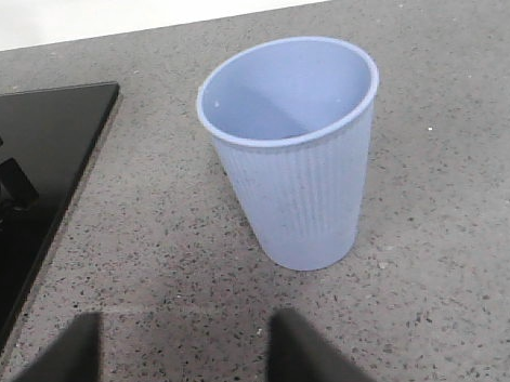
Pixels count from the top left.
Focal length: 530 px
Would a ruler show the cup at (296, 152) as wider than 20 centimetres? No.
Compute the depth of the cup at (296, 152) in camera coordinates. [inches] About 8.6 inches from the camera.
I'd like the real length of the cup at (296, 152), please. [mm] It's 120 millimetres long.
